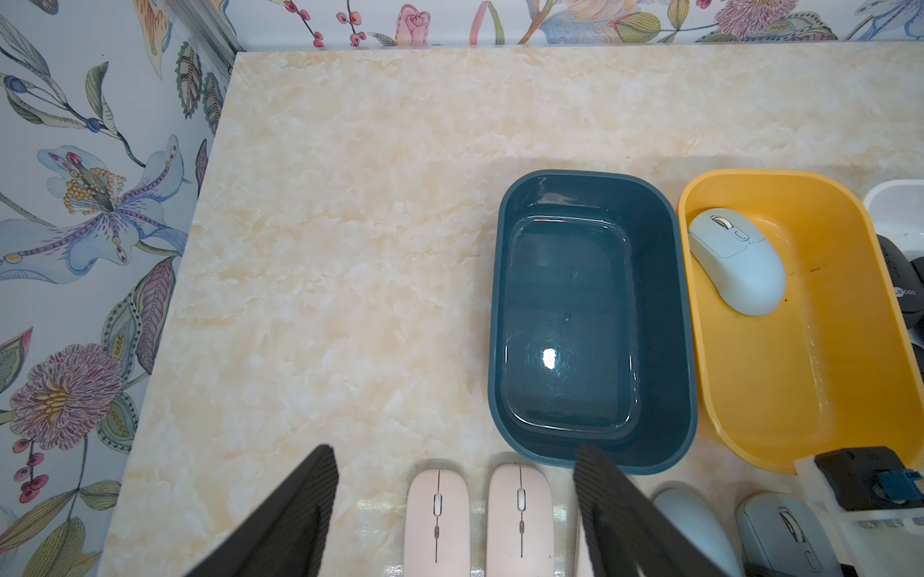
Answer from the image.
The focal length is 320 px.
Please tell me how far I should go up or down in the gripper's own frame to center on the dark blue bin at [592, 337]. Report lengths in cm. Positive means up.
-10.9

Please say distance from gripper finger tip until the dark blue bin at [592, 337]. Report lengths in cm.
27.2

